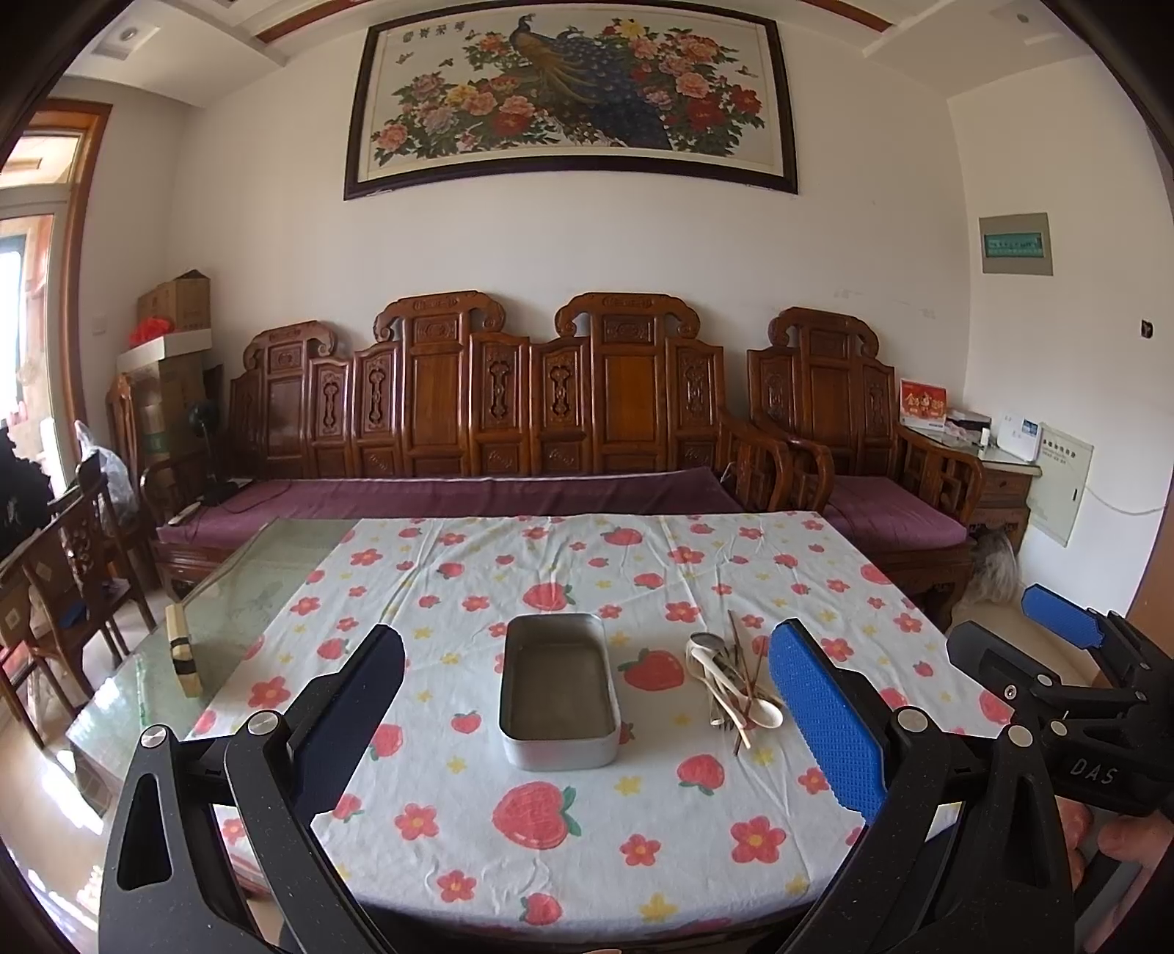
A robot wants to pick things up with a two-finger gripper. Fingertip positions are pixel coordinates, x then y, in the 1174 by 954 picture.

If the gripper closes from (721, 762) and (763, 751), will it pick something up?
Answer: No

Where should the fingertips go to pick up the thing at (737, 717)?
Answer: [[712, 729], [754, 721]]

